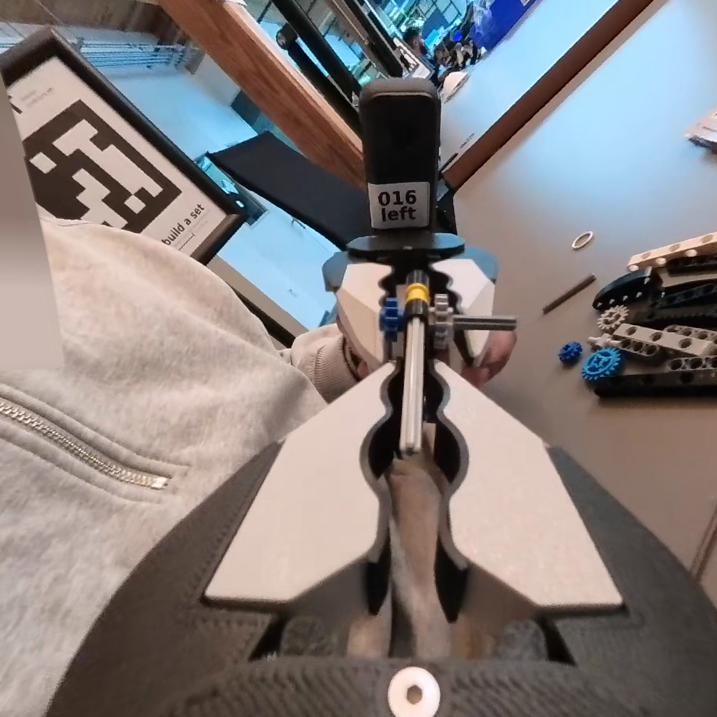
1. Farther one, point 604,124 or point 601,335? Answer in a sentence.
Point 604,124 is the more distant one.
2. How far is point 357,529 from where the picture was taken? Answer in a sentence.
Point 357,529 sits about 7.3 cm away.
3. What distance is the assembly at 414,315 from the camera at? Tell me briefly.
13.2 cm from the camera.
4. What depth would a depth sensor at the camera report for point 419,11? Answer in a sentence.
Its depth is about 500.9 cm.
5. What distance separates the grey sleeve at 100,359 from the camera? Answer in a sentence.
That's 25.1 cm.
